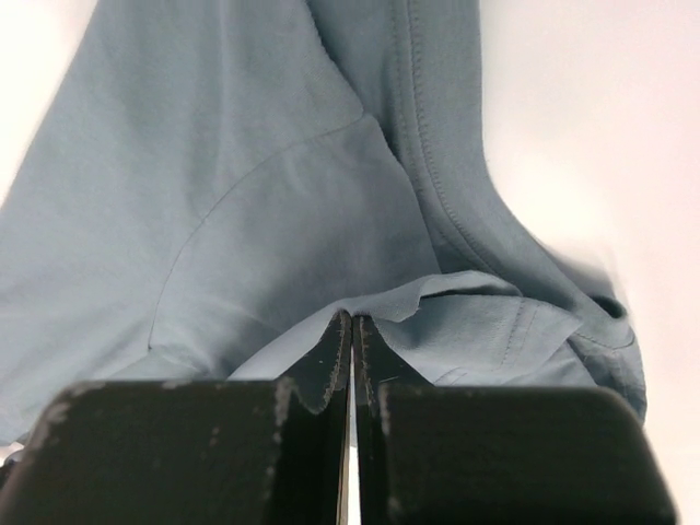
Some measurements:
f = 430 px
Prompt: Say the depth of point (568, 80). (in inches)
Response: 5 inches

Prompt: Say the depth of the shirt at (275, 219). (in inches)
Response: 7 inches

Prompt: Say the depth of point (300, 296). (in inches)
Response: 8 inches

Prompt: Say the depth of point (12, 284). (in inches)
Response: 9 inches

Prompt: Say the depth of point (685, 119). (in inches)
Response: 5 inches

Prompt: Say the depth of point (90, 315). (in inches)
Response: 9 inches

